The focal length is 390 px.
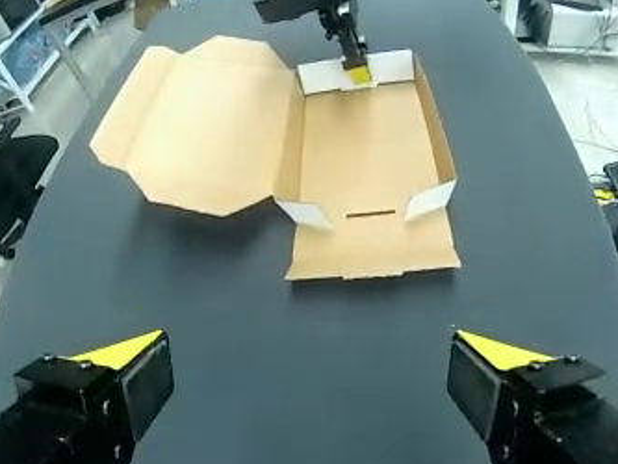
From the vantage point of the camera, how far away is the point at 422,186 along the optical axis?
0.361 metres

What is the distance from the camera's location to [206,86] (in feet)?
1.220

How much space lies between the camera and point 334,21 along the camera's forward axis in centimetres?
35.3

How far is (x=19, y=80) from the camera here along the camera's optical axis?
6.921ft

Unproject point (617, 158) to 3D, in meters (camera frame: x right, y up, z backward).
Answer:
(1.192, 0.259, -1.144)

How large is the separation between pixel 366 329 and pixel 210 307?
13.9cm

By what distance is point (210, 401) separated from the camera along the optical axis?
293mm

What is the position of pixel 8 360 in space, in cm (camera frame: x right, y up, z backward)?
(-35.7, -16.2, -34.6)

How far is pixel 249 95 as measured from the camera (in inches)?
14.98

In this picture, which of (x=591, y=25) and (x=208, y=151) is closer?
(x=208, y=151)

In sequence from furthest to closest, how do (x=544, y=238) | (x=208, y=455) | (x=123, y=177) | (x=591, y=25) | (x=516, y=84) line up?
(x=591, y=25), (x=123, y=177), (x=516, y=84), (x=544, y=238), (x=208, y=455)

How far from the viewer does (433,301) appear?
302 mm

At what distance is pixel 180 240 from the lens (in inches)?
15.29

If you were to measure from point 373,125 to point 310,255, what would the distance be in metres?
0.170

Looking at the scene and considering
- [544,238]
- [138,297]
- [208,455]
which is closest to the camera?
[208,455]

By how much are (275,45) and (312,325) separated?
445 mm

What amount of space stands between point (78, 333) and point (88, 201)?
18.8 centimetres

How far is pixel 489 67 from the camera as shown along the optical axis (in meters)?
0.441

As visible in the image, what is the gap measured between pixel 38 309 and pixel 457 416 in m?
0.451

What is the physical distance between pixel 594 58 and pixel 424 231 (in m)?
1.920

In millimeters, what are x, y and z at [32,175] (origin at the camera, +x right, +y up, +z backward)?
(-993, 185, -1136)

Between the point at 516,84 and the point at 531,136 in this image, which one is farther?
the point at 516,84

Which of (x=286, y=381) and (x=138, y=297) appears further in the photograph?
(x=138, y=297)
